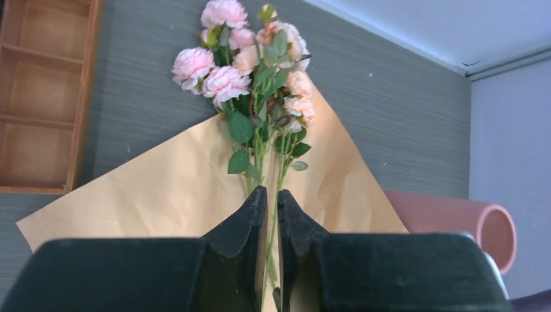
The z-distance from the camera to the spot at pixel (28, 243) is 14 inches.
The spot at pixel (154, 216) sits 16 inches from the camera.
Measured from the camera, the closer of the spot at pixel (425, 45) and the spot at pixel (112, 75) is the spot at pixel (112, 75).
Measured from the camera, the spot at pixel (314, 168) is 22 inches away.
